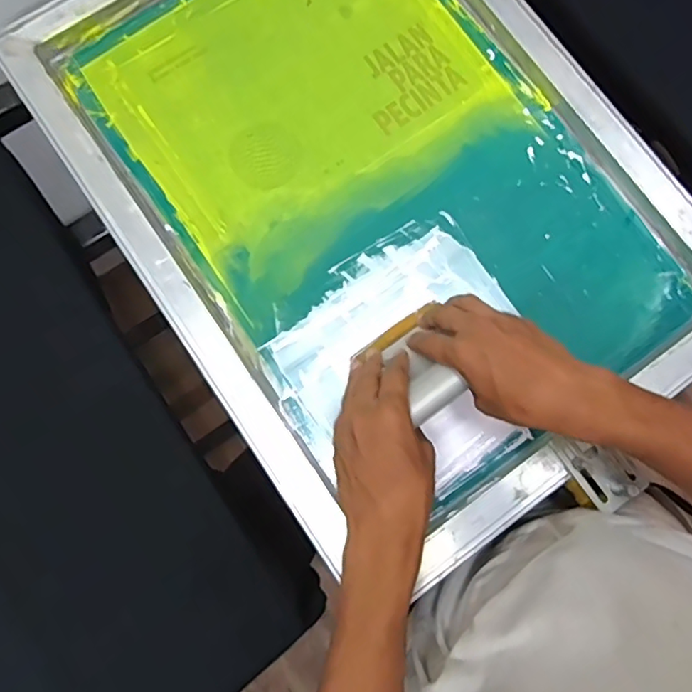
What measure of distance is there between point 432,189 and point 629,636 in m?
0.406

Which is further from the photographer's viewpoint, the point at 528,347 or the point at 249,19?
the point at 249,19

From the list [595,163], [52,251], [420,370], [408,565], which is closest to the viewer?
[408,565]

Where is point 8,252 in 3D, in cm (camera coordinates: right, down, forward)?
(-32.8, -9.5, 59.5)

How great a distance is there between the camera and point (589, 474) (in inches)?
19.08

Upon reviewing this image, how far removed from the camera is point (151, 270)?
1.787 feet

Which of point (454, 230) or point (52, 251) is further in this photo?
point (52, 251)

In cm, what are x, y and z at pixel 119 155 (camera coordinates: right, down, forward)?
(-22.4, -19.3, 58.6)

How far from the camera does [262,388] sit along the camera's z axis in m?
0.543

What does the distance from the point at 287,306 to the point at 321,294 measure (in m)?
0.034

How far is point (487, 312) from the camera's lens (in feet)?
1.395

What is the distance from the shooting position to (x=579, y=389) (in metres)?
0.372

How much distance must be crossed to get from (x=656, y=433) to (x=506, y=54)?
1.360ft

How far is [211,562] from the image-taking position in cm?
62.8

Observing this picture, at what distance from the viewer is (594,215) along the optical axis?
53.8 cm

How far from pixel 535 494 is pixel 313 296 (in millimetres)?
271

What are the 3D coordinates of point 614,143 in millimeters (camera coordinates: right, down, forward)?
(261, -197, 516)

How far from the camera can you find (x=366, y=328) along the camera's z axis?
1.787ft

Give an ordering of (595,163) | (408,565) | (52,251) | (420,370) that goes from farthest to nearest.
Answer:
(52,251) → (595,163) → (420,370) → (408,565)

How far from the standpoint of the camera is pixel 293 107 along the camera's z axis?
571 mm

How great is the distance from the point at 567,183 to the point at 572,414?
0.913 feet

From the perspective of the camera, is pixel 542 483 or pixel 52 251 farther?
pixel 52 251

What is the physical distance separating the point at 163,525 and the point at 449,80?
0.547 m
